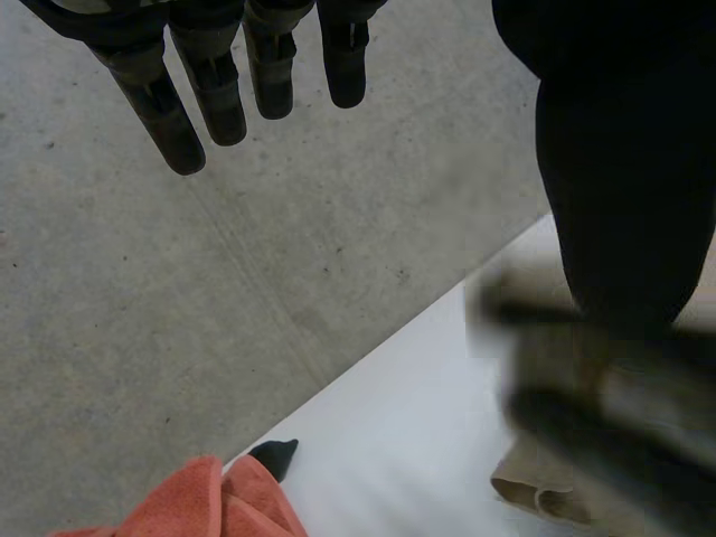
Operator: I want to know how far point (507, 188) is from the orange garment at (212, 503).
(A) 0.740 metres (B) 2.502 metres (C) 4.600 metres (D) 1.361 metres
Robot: A
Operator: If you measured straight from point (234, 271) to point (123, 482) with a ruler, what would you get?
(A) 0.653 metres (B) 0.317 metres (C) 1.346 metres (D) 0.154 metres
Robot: B
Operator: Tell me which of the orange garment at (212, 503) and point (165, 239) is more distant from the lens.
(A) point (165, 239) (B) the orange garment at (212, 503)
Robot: A
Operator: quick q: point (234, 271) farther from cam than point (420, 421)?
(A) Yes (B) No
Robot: A
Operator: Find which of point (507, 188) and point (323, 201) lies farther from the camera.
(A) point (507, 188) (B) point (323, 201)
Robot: A
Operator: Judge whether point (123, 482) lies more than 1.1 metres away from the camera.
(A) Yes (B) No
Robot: B
